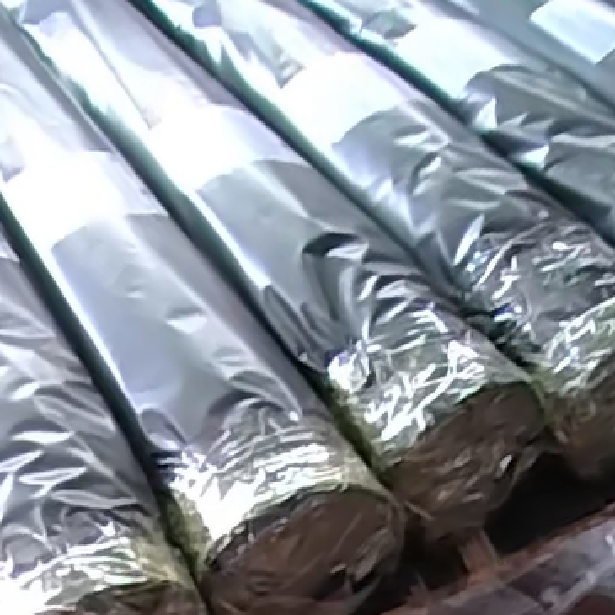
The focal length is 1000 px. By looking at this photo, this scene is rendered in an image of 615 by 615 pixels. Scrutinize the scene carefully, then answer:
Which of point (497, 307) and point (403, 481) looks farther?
point (497, 307)

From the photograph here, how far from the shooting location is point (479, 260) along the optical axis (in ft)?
2.089

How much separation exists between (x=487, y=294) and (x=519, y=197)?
7.2 centimetres

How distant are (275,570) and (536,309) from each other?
22.8 cm

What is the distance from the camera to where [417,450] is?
0.526 metres

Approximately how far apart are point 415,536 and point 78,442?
19.3 cm

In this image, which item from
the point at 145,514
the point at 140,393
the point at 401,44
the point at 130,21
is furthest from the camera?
the point at 130,21

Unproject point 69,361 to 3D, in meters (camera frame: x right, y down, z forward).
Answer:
(-0.141, 0.032, 0.590)

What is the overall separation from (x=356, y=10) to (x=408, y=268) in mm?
352

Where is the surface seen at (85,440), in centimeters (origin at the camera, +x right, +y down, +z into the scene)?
(-11.7, 7.0, 51.9)

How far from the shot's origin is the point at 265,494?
1.576 feet

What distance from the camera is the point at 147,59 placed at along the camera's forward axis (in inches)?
35.44

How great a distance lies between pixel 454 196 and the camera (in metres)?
0.662

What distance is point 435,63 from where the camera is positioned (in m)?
0.889

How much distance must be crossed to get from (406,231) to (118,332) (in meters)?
0.209

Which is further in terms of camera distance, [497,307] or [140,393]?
[497,307]

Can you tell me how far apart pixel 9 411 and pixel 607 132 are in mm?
450

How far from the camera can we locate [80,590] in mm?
437

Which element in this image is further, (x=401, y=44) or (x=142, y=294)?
(x=401, y=44)

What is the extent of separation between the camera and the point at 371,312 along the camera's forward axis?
583mm

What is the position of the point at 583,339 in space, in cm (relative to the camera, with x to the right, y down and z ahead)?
(15.5, 1.8, 57.1)

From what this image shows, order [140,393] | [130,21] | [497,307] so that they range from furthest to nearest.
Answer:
[130,21], [497,307], [140,393]

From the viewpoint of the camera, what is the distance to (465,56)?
2.906 feet
